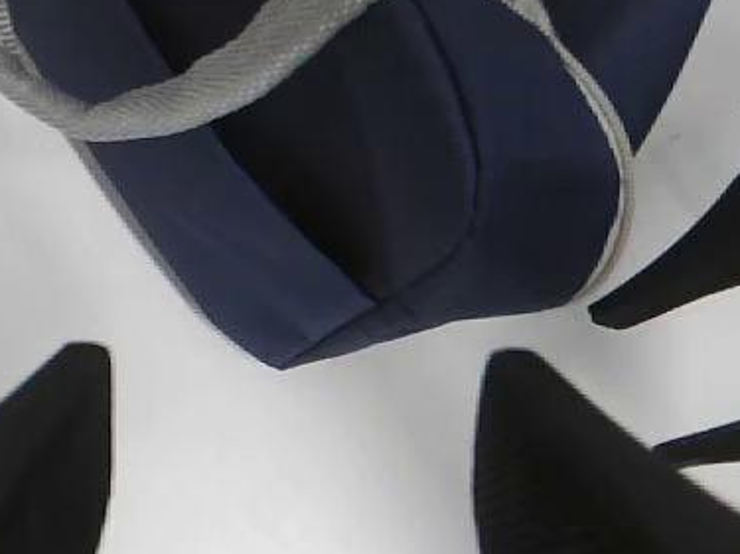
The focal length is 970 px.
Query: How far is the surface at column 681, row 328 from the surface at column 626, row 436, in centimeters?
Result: approximately 27.2 cm
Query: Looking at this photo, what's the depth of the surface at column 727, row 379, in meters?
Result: approximately 0.360 m
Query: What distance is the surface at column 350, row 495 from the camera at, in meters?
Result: approximately 0.316 m
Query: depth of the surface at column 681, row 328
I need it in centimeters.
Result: approximately 35.9 cm
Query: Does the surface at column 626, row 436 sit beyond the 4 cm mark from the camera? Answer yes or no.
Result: yes
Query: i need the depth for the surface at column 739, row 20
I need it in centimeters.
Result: approximately 38.7 cm
